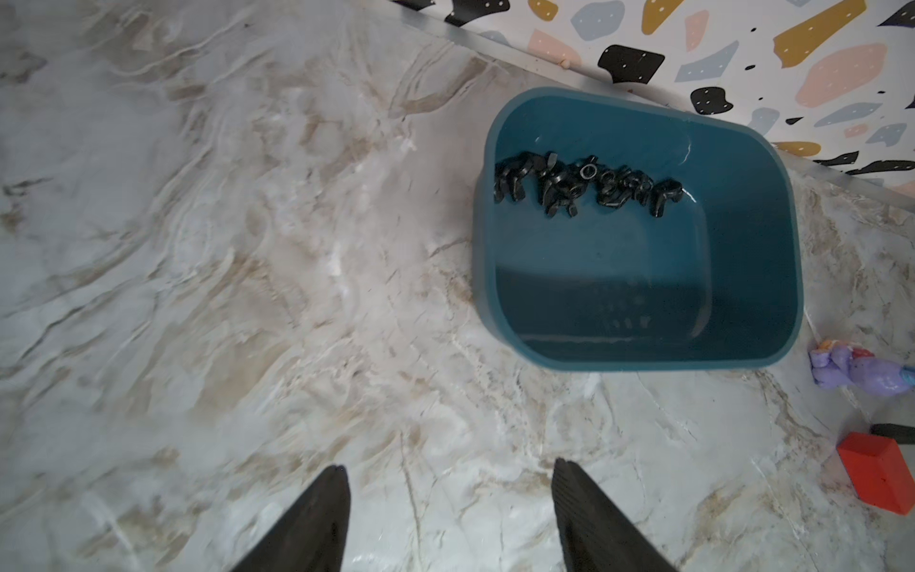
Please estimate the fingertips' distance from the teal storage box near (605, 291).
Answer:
~0.223 m.
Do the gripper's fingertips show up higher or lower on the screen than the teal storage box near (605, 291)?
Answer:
Lower.
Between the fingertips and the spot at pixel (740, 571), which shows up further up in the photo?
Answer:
The fingertips.
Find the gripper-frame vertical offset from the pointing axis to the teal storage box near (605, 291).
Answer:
Down by 0.029 m.
